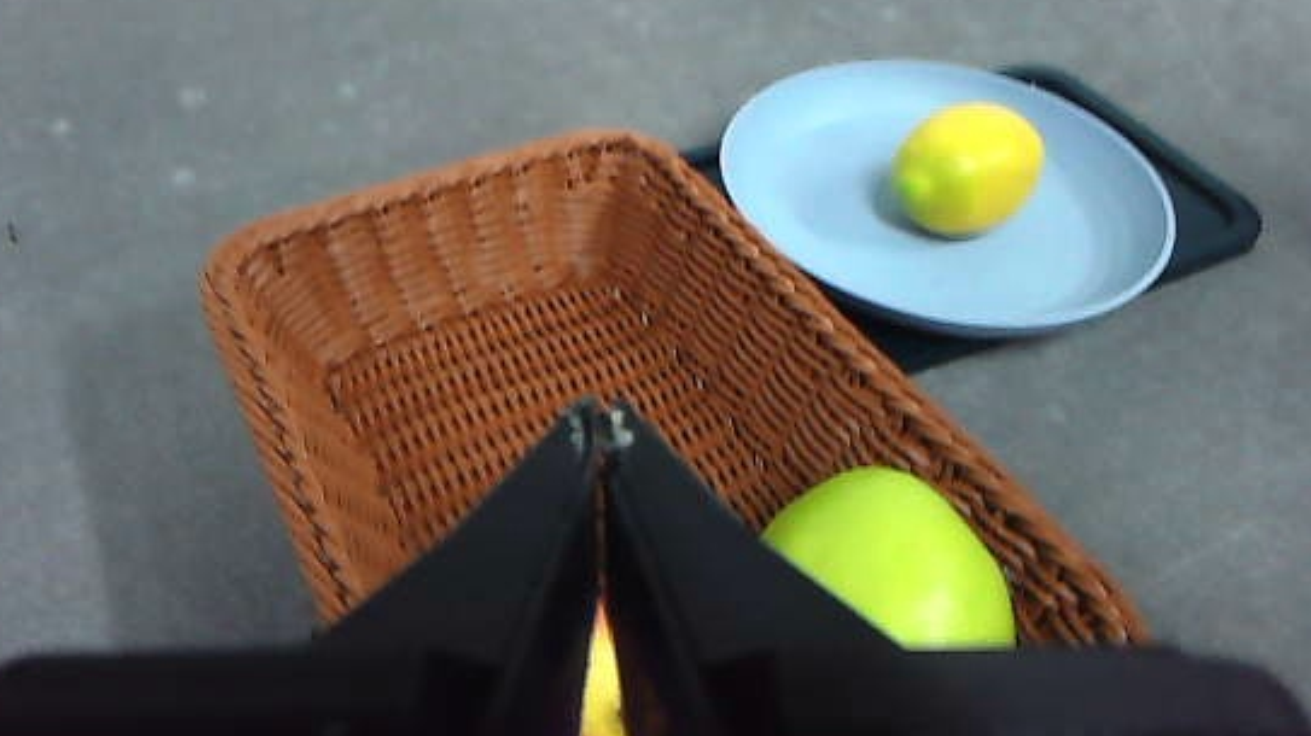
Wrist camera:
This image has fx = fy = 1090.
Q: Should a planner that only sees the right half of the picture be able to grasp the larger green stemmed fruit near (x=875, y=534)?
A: yes
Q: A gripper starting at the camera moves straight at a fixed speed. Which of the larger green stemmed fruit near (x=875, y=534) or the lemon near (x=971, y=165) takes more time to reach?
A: the lemon
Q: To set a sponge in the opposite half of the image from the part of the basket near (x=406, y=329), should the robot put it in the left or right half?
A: right
